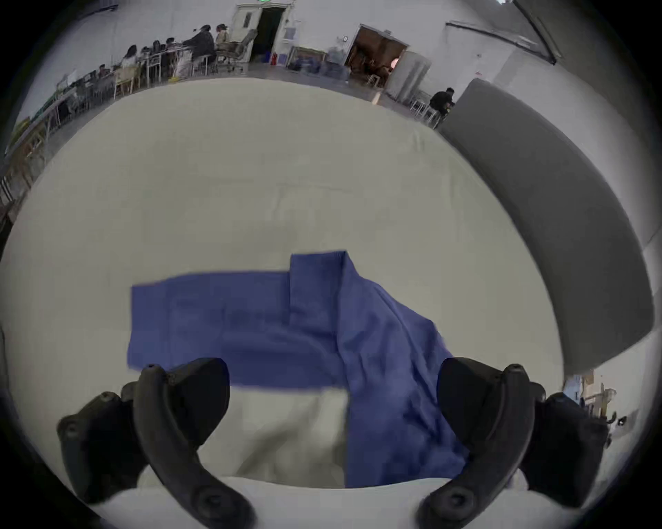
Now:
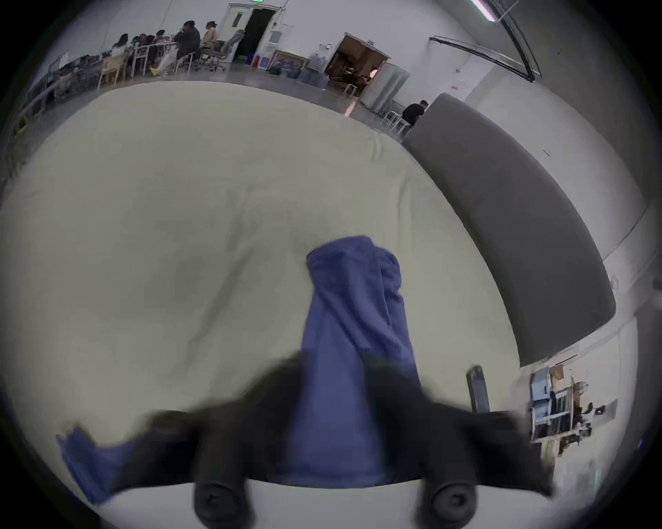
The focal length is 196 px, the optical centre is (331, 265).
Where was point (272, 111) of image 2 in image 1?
[300, 103]
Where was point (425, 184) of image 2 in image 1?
[469, 176]
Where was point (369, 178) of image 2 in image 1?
[415, 171]
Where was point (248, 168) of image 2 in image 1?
[278, 163]
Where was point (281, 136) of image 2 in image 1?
[312, 127]
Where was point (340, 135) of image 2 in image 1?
[376, 125]
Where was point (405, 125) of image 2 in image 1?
[434, 114]
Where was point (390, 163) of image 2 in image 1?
[431, 153]
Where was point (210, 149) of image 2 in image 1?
[232, 145]
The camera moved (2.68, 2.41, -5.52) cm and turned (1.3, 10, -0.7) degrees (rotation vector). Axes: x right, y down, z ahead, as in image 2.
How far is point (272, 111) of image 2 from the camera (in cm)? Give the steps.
Match in image 1: (300, 103)
Lens distortion: too large to triangulate
Depth ~ 54.2 cm
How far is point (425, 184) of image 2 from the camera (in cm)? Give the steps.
Match in image 1: (469, 176)
Lens distortion: too large to triangulate
Depth ~ 79.3 cm
